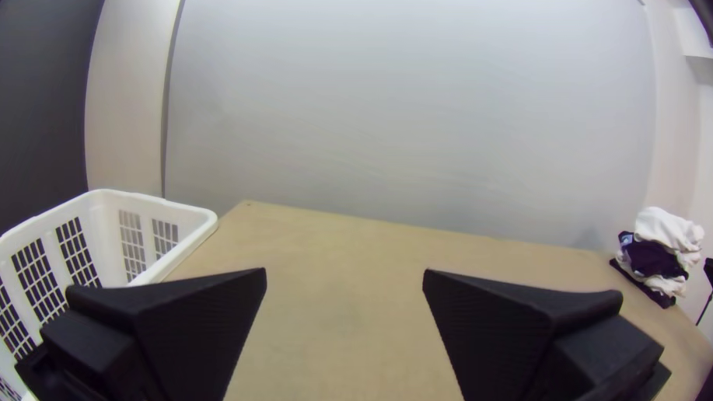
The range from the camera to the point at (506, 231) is 70.7 centimetres.
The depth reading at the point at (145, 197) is 44.2 centimetres.
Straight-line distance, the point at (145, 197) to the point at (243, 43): 46.6 centimetres.
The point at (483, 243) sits 53.9 centimetres from the camera.
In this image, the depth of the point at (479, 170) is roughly 66.2 centimetres.
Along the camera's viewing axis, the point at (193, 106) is 64.2 centimetres out.
